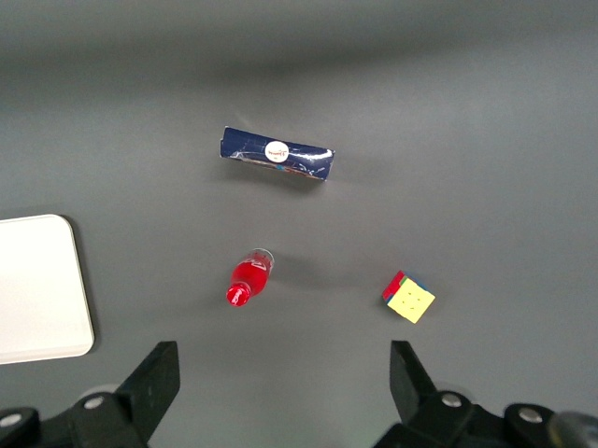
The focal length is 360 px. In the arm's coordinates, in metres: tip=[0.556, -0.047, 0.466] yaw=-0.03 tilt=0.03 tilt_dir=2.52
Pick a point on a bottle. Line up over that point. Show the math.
Bottle: pixel (249, 275)
Spot straight below the gripper: (307, 224)
Offset right in the image ≈ -0.077 m
Offset up in the image ≈ -0.055 m
Image right, in the arm's axes = (cos(yaw), sin(yaw)) = (cos(-0.03), sin(-0.03)) = (1.000, -0.030)
Image up, in the arm's axes = (-sin(yaw), cos(yaw)) = (0.030, 1.000)
Move = offset right · image right + offset up · image up = -0.077 · (1.000, -0.030) + (-0.055) · (0.030, 1.000) = (-0.079, -0.053) m
Goal = tip + move = (0.556, -0.047) + (-0.079, -0.053) = (0.477, -0.100) m
Distance to move = √((-0.079)² + (-0.053)²) = 0.095 m
Lined up before the move (within 0.02 m)? 0.095 ≥ 0.02, so no
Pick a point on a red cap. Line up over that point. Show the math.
Red cap: pixel (239, 293)
Spot straight below the gripper: (307, 224)
Offset right in the image ≈ -0.083 m
Offset up in the image ≈ -0.067 m
Image right, in the arm's axes = (cos(yaw), sin(yaw)) = (cos(-0.03), sin(-0.03)) = (1.000, -0.030)
Image up, in the arm's axes = (-sin(yaw), cos(yaw)) = (0.030, 1.000)
Move = offset right · image right + offset up · image up = -0.083 · (1.000, -0.030) + (-0.067) · (0.030, 1.000) = (-0.085, -0.065) m
Goal = tip + move = (0.556, -0.047) + (-0.085, -0.065) = (0.471, -0.112) m
Distance to move = √((-0.085)² + (-0.065)²) = 0.107 m
Lined up before the move (within 0.02 m)? 0.107 ≥ 0.02, so no
